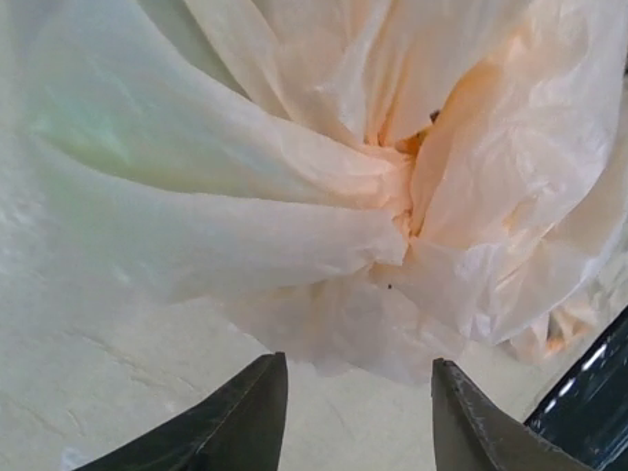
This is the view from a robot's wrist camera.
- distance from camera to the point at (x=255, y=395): 0.114 meters
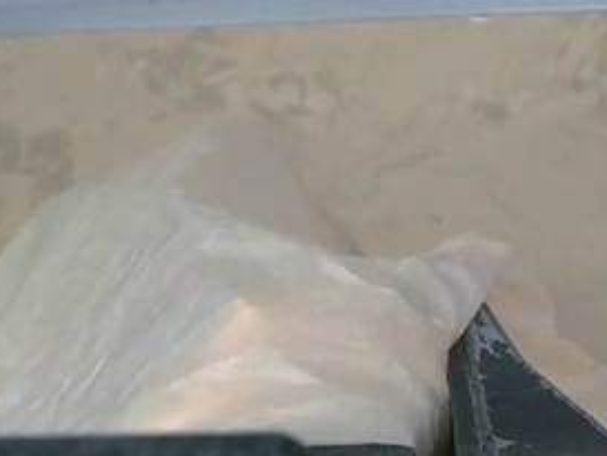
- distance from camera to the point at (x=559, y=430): 0.085 meters
